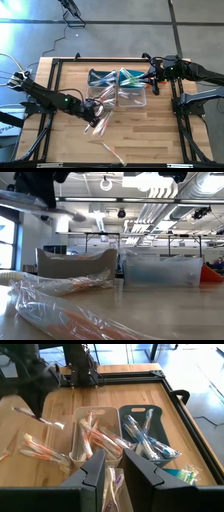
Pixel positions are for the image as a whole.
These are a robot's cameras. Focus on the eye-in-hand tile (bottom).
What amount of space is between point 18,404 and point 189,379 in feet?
7.942

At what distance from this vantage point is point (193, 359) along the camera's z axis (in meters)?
2.748

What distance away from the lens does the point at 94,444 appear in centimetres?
44.3

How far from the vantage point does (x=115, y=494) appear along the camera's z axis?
13.31 inches

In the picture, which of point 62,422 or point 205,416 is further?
point 205,416

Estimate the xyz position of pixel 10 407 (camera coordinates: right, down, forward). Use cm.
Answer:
(-41.5, -8.4, 58.1)

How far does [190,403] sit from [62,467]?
195.1 cm

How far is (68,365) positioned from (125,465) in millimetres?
802

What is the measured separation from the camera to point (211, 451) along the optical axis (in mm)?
477

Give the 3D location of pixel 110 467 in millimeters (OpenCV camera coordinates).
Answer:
(-3, 93, 353)

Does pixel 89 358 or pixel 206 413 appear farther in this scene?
pixel 206 413

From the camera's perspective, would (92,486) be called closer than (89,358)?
Yes

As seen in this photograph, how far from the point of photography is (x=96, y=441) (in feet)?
1.440

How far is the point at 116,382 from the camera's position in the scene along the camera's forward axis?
2.333 feet

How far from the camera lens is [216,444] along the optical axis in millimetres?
1552

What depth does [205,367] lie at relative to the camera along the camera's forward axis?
2.576 m

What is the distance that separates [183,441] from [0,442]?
60.9 cm
